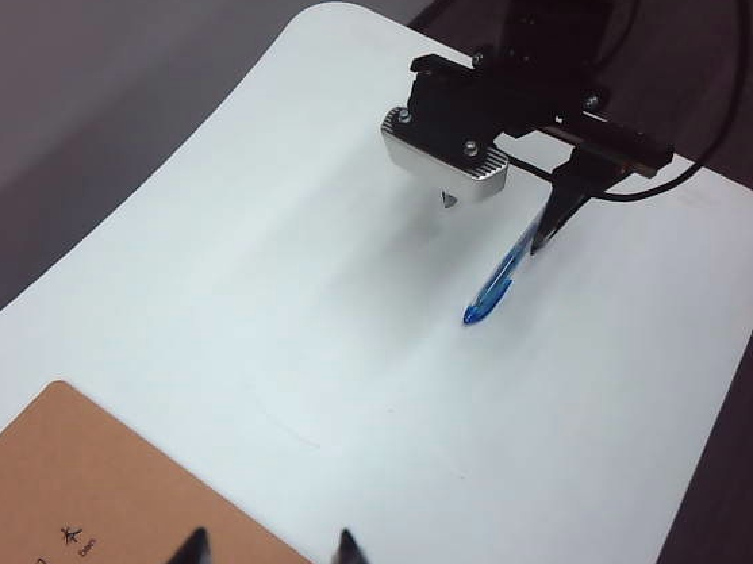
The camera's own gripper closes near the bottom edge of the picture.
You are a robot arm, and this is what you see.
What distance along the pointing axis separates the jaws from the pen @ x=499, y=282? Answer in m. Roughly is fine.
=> The pen @ x=499, y=282 is 0.34 m ahead.
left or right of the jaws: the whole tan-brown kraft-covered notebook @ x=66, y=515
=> I'd say left.
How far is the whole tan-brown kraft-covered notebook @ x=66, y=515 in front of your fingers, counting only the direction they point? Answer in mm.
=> Estimated 194 mm.
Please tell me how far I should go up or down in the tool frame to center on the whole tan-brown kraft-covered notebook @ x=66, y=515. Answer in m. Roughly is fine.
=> It's 0.21 m down.
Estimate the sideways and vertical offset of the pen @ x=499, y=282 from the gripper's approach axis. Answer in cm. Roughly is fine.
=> Move the gripper 13 cm right and 12 cm down.
